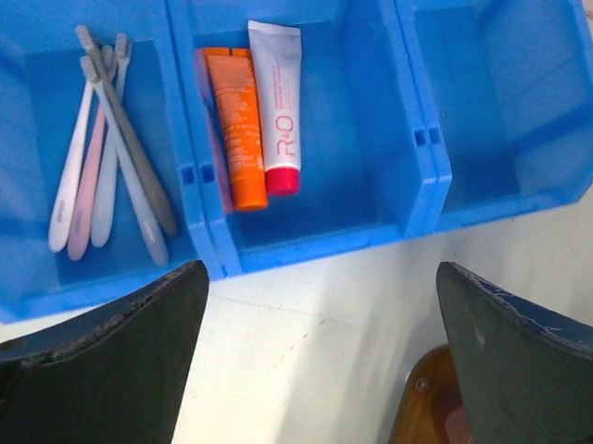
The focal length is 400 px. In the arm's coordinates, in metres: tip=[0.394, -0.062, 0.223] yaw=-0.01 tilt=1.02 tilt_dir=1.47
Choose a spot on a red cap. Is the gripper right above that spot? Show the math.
Red cap: pixel (283, 176)
Where the gripper would land: (286, 278)
Offset right in the image ~ -0.007 m
Offset up in the image ~ 0.085 m
Image right, in the arm's axes = (cos(yaw), sin(yaw)) = (cos(-0.01), sin(-0.01)) = (1.000, -0.010)
Image up, in the arm's axes = (-sin(yaw), cos(yaw)) = (0.010, 1.000)
Move = offset right * image right + offset up * image up = -0.007 * (1.000, -0.010) + 0.085 * (0.010, 1.000) = (-0.006, 0.085) m
Target = tip + move = (0.394, -0.062) + (-0.006, 0.085) = (0.388, 0.023) m
Distance to move = sqrt((-0.006)**2 + 0.085**2) = 0.085 m
Lined up (within 0.02 m)? 0.085 >= 0.02, so no
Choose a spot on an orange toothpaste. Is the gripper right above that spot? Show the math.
Orange toothpaste: pixel (231, 68)
Where the gripper would land: (286, 278)
Offset right in the image ~ -0.054 m
Offset up in the image ~ 0.186 m
Image right, in the arm's axes = (cos(yaw), sin(yaw)) = (cos(-0.01), sin(-0.01)) = (1.000, -0.010)
Image up, in the arm's axes = (-sin(yaw), cos(yaw)) = (0.010, 1.000)
Move = offset right * image right + offset up * image up = -0.054 * (1.000, -0.010) + 0.186 * (0.010, 1.000) = (-0.052, 0.187) m
Target = tip + move = (0.394, -0.062) + (-0.052, 0.187) = (0.342, 0.125) m
Distance to move = sqrt((-0.052)**2 + 0.187**2) = 0.194 m
Lined up (within 0.02 m)? 0.194 >= 0.02, so no
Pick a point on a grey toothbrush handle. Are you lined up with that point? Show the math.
Grey toothbrush handle: pixel (151, 185)
Where the gripper would land: (286, 278)
Offset right in the image ~ -0.116 m
Offset up in the image ~ 0.077 m
Image right, in the arm's axes = (cos(yaw), sin(yaw)) = (cos(-0.01), sin(-0.01)) = (1.000, -0.010)
Image up, in the arm's axes = (-sin(yaw), cos(yaw)) = (0.010, 1.000)
Move = offset right * image right + offset up * image up = -0.116 * (1.000, -0.010) + 0.077 * (0.010, 1.000) = (-0.115, 0.078) m
Target = tip + move = (0.394, -0.062) + (-0.115, 0.078) = (0.279, 0.016) m
Distance to move = sqrt((-0.115)**2 + 0.078**2) = 0.139 m
Lined up (within 0.02 m)? 0.139 >= 0.02, so no
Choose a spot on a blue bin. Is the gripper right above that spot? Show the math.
Blue bin: pixel (506, 69)
Where the gripper would land: (286, 278)
Offset right in the image ~ 0.209 m
Offset up in the image ~ 0.201 m
Image right, in the arm's axes = (cos(yaw), sin(yaw)) = (cos(-0.01), sin(-0.01)) = (1.000, -0.010)
Image up, in the arm's axes = (-sin(yaw), cos(yaw)) = (0.010, 1.000)
Move = offset right * image right + offset up * image up = 0.209 * (1.000, -0.010) + 0.201 * (0.010, 1.000) = (0.211, 0.199) m
Target = tip + move = (0.394, -0.062) + (0.211, 0.199) = (0.605, 0.137) m
Distance to move = sqrt(0.211**2 + 0.199**2) = 0.290 m
Lined up (within 0.02 m)? 0.290 >= 0.02, so no
